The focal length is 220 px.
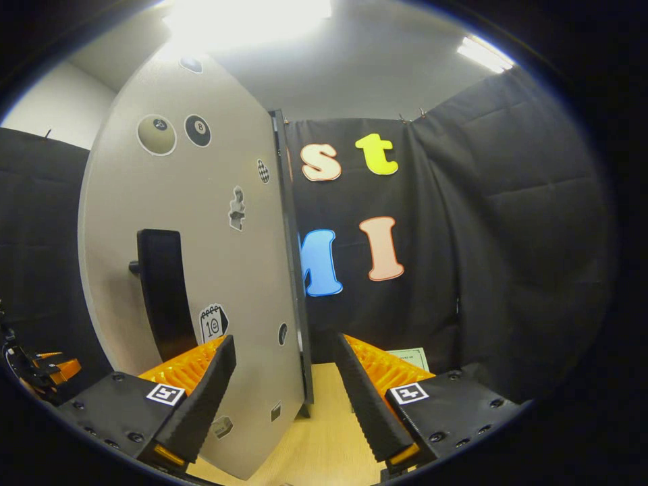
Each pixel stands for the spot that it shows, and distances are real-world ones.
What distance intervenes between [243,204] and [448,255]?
3.064 feet

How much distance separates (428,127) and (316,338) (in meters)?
1.37

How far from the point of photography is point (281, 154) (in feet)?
1.41

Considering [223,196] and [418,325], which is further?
[418,325]

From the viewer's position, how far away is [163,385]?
0.05m

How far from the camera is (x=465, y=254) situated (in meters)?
0.83

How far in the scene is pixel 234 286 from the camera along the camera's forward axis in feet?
0.79

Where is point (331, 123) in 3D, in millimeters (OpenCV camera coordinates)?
(71, -757, 1050)

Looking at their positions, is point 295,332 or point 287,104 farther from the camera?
point 287,104

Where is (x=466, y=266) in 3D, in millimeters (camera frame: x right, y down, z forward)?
(652, 113, 822)

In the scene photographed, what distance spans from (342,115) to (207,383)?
1.39 m

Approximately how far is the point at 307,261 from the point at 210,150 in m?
0.74

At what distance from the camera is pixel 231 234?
250 mm

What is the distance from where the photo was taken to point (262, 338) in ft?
0.93

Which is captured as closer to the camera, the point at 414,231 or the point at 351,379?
the point at 351,379

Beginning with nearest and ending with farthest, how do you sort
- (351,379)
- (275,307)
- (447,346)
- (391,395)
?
(391,395) → (351,379) → (275,307) → (447,346)

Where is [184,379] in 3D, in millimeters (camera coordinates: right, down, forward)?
(-64, 76, 68)

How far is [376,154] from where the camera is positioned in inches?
40.64

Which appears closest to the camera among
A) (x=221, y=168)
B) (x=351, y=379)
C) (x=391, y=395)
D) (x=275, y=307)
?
(x=391, y=395)

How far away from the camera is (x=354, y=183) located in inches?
39.07

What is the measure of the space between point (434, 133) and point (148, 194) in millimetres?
1257

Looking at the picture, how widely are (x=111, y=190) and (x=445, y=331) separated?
3.998 feet

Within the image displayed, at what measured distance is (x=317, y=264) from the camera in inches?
36.52
